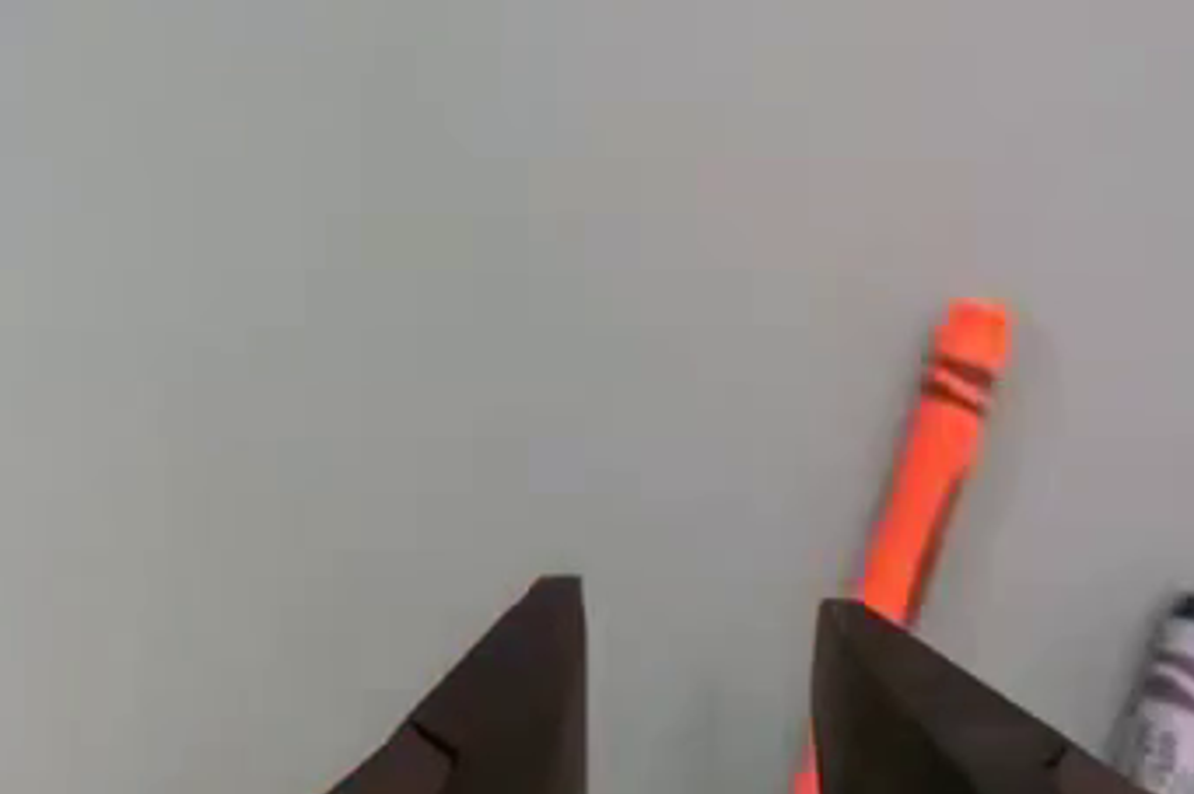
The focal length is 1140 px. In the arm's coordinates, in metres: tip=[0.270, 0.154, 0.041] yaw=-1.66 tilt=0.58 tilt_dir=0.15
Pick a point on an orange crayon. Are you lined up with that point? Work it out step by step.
Orange crayon: pixel (971, 341)
Spot straight below the gripper: (731, 662)
Error right in the picture ≈ 0.033 m
Error up in the picture ≈ 0.043 m
Picture right, in the arm's axes = (cos(yaw), sin(yaw)) = (cos(-1.66), sin(-1.66)) = (-0.089, -0.996)
Picture up, in the arm's axes = (-sin(yaw), cos(yaw)) = (0.996, -0.089)
Move = error right · picture right + error up · picture up = 0.033 · (-0.089, -0.996) + 0.043 · (0.996, -0.089) = (0.040, -0.037) m
Target = tip + move = (0.270, 0.154) + (0.040, -0.037) = (0.310, 0.117) m
Distance to move = √(0.040² + (-0.037)²) = 0.054 m
Lined up (within 0.02 m)? 0.054 ≥ 0.02, so no
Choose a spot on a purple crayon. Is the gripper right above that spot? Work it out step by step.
Purple crayon: pixel (1164, 732)
Spot straight below the gripper: (731, 662)
Error right in the picture ≈ 0.056 m
Error up in the picture ≈ -0.009 m
Picture right, in the arm's axes = (cos(yaw), sin(yaw)) = (cos(-1.66), sin(-1.66)) = (-0.089, -0.996)
Picture up, in the arm's axes = (-sin(yaw), cos(yaw)) = (0.996, -0.089)
Move = error right · picture right + error up · picture up = 0.056 · (-0.089, -0.996) + (-0.009) · (0.996, -0.089) = (-0.014, -0.055) m
Target = tip + move = (0.270, 0.154) + (-0.014, -0.055) = (0.256, 0.099) m
Distance to move = √((-0.014)² + (-0.055)²) = 0.057 m
Lined up (within 0.02 m)? 0.057 ≥ 0.02, so no
